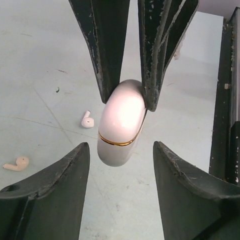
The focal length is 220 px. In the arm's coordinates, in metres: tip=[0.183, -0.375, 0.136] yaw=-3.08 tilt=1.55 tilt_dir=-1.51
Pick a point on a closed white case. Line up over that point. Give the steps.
Closed white case: at (121, 115)
Spot straight below the gripper: (118, 145)
Gap right in the picture ≈ 0.001 m
Gap up in the picture ≈ -0.003 m
Picture right, in the arm's axes = (cos(yaw), sin(yaw)) = (cos(-3.08), sin(-3.08)) = (-0.998, -0.062)
Picture up, in the arm's axes = (-sin(yaw), cos(yaw)) = (0.062, -0.998)
Move = gap right · picture right + gap up · picture up = 0.001 · (-0.998, -0.062) + (-0.003) · (0.062, -0.998) = (-0.001, 0.003) m
Goal = tip + move = (0.183, -0.375) + (-0.001, 0.003) = (0.182, -0.372) m
Distance to move = √((-0.001)² + 0.003²) = 0.003 m
Lined up to begin with (within 0.02 m)? 0.003 < 0.02, so yes
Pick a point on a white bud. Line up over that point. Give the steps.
White bud: at (87, 120)
Spot straight below the gripper: (118, 145)
Gap right in the picture ≈ -0.044 m
Gap up in the picture ≈ 0.117 m
Picture right, in the arm's axes = (cos(yaw), sin(yaw)) = (cos(-3.08), sin(-3.08)) = (-0.998, -0.062)
Picture up, in the arm's axes = (-sin(yaw), cos(yaw)) = (0.062, -0.998)
Move = gap right · picture right + gap up · picture up = -0.044 · (-0.998, -0.062) + 0.117 · (0.062, -0.998) = (0.051, -0.114) m
Goal = tip + move = (0.183, -0.375) + (0.051, -0.114) = (0.234, -0.489) m
Distance to move = √(0.051² + (-0.114)²) = 0.125 m
Lined up to begin with (within 0.02 m)? 0.125 ≥ 0.02, so no
